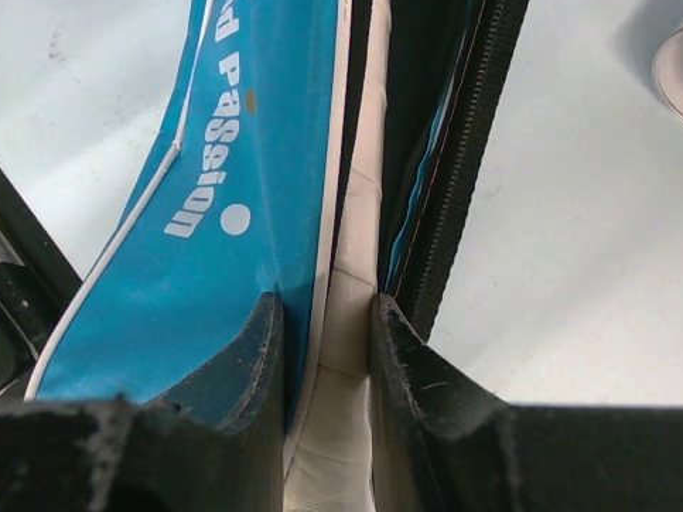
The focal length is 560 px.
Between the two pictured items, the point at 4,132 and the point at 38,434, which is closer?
the point at 38,434

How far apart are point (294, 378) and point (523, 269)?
0.135 m

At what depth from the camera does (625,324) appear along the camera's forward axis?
23.1cm

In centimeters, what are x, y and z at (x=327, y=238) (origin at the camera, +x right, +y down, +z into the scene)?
(-0.4, -0.4, 13.5)

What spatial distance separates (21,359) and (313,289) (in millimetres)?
140

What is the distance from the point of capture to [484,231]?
23.4cm

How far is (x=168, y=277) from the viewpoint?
0.179 m

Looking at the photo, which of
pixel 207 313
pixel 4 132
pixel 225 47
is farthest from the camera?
pixel 4 132

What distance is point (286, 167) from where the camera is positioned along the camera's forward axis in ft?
0.482

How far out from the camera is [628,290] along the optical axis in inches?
9.19

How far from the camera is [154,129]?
232 mm

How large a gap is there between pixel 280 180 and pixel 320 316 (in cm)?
3.9

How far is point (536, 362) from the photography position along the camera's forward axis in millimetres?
227

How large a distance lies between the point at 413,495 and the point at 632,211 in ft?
0.697

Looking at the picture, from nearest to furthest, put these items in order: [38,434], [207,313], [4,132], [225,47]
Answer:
[38,434]
[207,313]
[225,47]
[4,132]

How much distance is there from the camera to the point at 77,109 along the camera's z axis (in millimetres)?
232

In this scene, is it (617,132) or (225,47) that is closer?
(225,47)

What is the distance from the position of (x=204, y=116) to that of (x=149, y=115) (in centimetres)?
5.3

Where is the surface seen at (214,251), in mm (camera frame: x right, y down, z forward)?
(-39, -2, 169)

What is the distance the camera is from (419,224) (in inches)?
6.73

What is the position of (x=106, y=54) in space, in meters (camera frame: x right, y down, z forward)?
(-0.102, -0.088, 0.236)

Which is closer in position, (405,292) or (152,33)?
(405,292)
